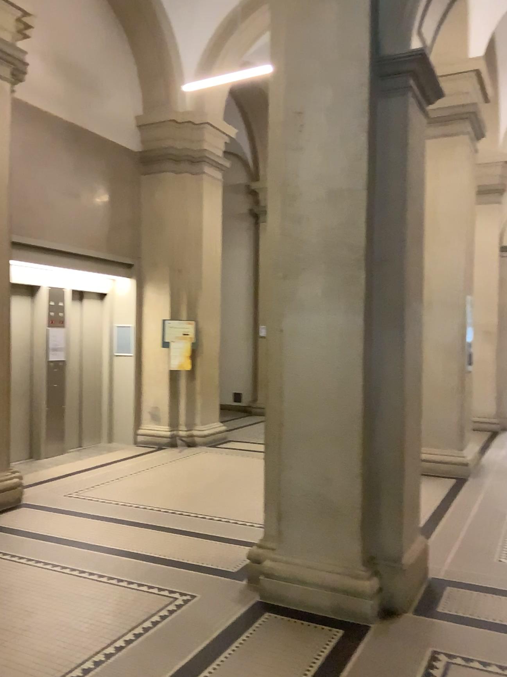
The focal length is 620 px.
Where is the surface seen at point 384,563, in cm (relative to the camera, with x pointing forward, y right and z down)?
(365, 77, 131)

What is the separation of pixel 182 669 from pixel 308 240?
2374 mm

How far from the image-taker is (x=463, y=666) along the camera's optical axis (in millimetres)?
3007

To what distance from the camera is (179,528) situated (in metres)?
4.93

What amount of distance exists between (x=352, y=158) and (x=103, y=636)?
293 cm

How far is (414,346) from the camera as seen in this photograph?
3.67 m

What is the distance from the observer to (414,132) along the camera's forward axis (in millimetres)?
3710

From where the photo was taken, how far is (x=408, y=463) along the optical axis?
3.69 m

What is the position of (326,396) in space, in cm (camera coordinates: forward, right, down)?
(365, 42, 34)

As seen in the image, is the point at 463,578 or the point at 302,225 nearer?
the point at 302,225

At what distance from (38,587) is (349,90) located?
11.5 ft

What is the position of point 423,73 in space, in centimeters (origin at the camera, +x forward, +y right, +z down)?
(368, 99, -155)

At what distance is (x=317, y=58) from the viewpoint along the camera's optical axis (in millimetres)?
3688

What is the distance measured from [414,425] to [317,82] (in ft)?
6.89

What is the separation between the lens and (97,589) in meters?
3.80

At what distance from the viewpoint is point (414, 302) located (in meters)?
3.67

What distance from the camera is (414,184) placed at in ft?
12.1

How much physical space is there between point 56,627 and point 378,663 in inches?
66.0

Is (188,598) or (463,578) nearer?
(188,598)

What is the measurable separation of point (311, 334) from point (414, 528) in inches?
52.2
